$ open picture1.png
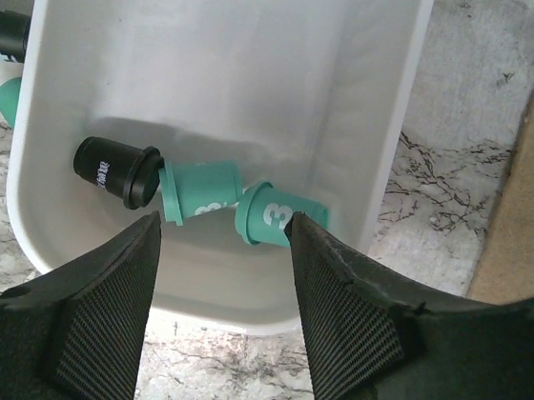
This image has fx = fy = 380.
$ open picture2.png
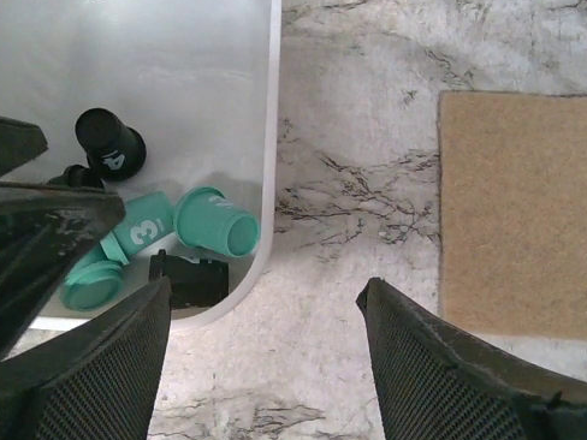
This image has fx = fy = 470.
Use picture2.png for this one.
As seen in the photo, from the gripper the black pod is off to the left.
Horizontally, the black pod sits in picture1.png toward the left.
